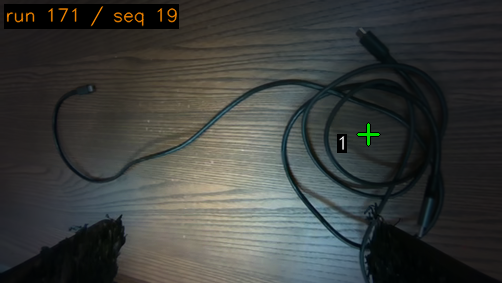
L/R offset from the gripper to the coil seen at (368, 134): Right: 11 cm.
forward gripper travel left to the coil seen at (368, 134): 14 cm.
